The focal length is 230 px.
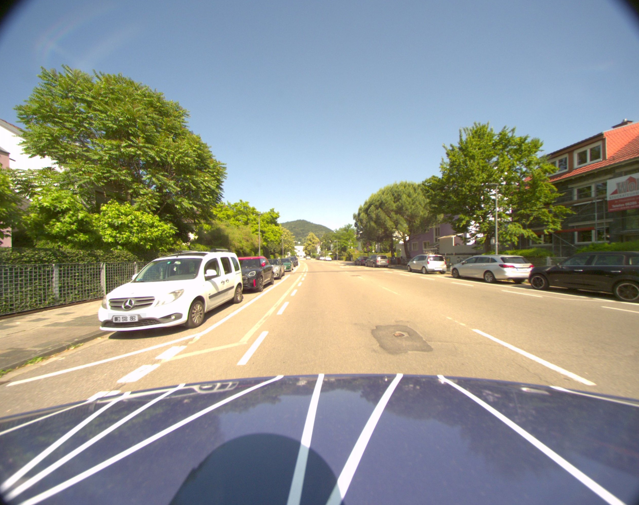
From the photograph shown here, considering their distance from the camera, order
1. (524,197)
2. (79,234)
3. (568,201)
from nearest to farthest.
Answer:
(79,234), (524,197), (568,201)

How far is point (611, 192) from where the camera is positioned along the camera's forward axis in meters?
14.4

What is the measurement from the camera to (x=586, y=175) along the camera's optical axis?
15905 millimetres

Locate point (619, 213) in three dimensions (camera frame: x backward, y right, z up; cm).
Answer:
(-1473, 1916, 245)

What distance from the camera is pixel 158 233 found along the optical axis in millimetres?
11321

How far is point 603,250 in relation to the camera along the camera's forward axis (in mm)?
11273

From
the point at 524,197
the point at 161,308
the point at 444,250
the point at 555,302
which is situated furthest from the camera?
the point at 444,250

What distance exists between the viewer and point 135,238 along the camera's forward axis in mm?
9585

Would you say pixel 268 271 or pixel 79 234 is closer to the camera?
pixel 79 234

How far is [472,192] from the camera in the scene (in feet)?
56.7

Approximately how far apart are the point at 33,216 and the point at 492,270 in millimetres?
17947

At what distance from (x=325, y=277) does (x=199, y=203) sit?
379 inches

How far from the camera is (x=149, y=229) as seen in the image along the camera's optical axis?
439 inches

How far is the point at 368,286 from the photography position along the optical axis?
12.1m

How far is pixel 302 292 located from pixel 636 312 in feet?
33.9

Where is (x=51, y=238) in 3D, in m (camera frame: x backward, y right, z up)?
(-7.14, -8.15, 0.42)

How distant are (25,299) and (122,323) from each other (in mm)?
4641

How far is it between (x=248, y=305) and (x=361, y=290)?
5.17 meters

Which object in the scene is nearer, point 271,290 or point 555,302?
point 555,302

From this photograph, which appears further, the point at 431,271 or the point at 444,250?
the point at 444,250

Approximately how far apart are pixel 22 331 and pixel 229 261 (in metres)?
4.77

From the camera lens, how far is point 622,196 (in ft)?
45.8

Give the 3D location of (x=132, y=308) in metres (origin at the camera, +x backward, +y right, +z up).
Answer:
(-4.40, -3.54, -1.06)
